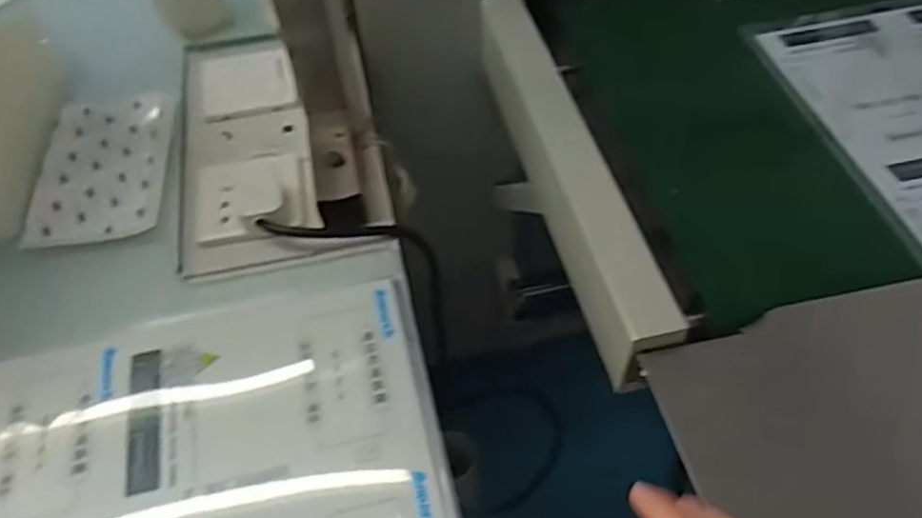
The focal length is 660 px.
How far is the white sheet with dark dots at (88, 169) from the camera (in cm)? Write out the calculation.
Endpoints: (97, 102), (97, 243)
Real span ≈ 12.1 cm
Apparent span = 243 - 102 = 141 px
Depth = focal length * real span / apparent span = 660 * 12.1 / 141 = 56.6 cm
